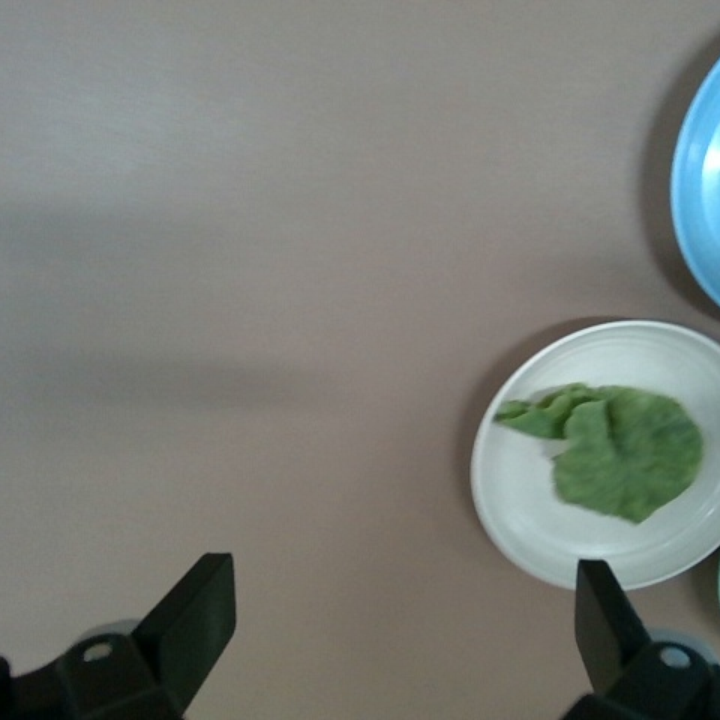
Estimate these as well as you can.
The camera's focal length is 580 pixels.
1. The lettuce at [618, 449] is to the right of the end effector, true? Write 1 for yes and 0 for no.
1
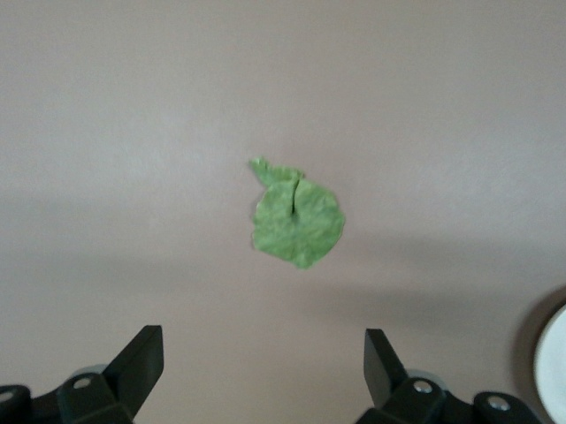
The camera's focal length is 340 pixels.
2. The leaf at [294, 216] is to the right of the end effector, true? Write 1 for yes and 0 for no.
1
